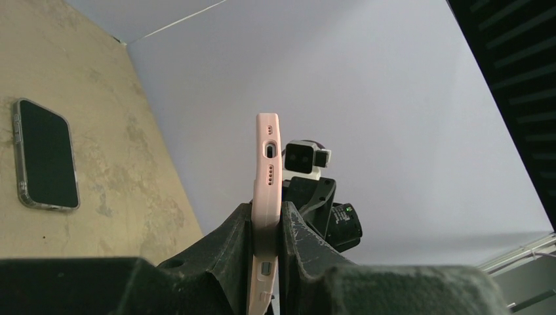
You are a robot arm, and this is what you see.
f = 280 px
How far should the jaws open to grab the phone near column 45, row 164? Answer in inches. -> About 2.9 inches
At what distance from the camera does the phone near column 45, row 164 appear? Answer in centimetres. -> About 35.2 centimetres
